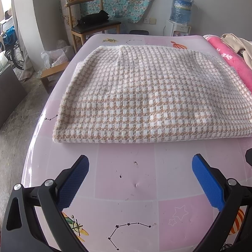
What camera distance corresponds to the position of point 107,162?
210 mm

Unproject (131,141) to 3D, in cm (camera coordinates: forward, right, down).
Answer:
(21.0, 1.0, 2.5)

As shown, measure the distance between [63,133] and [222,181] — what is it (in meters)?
0.230

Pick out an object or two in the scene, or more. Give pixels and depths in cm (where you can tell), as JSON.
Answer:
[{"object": "pink patterned counter", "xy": [136, 197], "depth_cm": 17.8}, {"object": "water dispenser", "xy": [180, 14]}, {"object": "wooden chair", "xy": [89, 26], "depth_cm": 86.3}]

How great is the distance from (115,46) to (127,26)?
4.823 feet

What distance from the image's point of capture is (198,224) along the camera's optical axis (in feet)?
0.462

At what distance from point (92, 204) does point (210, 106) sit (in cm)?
27.2

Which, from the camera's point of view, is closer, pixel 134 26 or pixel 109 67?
pixel 109 67

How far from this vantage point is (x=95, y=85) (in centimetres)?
25.3

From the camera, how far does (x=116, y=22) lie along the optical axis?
0.894m

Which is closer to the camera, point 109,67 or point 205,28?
point 109,67

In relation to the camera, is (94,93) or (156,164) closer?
(156,164)

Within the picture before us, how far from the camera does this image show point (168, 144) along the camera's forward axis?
8.68 inches

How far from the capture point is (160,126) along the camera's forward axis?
0.666 ft

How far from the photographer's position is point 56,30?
42.94 inches

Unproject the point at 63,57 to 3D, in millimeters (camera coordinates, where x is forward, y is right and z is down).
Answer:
(1110, -678, -699)

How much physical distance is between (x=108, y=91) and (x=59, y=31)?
165.7cm

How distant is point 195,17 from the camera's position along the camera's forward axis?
3.677 feet
